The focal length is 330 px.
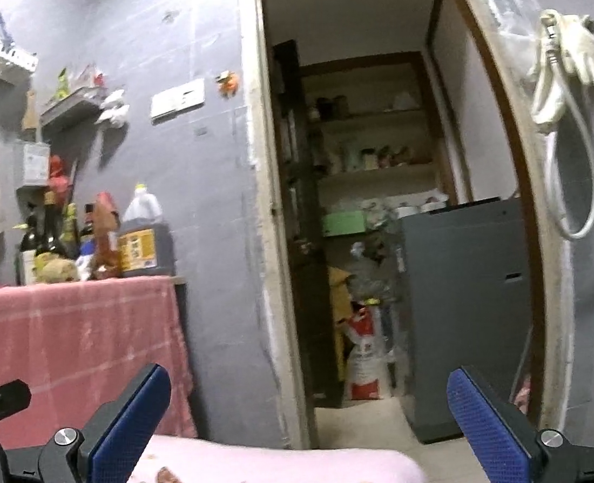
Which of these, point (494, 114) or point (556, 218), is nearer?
point (556, 218)

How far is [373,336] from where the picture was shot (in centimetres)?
158.5

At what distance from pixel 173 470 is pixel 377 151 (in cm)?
203.5

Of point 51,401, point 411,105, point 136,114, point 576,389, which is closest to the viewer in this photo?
point 51,401

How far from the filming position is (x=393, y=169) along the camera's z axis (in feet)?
6.52

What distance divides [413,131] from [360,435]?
5.836 feet

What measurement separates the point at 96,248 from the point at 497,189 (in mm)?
1546

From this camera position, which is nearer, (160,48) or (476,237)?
(160,48)

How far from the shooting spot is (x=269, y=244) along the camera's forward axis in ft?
2.58

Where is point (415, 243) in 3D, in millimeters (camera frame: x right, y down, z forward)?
(389, 4, 1047)

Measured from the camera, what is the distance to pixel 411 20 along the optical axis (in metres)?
1.65

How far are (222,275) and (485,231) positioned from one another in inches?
34.23

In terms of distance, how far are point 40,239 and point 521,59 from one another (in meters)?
1.34

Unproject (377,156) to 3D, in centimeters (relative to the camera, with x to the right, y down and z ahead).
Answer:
(50.8, -54.6, 202.4)

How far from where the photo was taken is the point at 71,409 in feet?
1.25

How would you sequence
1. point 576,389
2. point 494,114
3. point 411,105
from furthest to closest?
point 411,105 > point 494,114 > point 576,389

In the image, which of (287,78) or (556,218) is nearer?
(556,218)

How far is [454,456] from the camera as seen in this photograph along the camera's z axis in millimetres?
876

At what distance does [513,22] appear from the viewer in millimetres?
620

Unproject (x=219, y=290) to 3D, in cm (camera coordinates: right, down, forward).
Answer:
(-19.1, 11.8, 79.5)

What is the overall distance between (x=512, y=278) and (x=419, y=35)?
5.557 feet

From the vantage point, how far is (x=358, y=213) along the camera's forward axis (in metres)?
1.87

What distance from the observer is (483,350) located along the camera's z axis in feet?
3.21
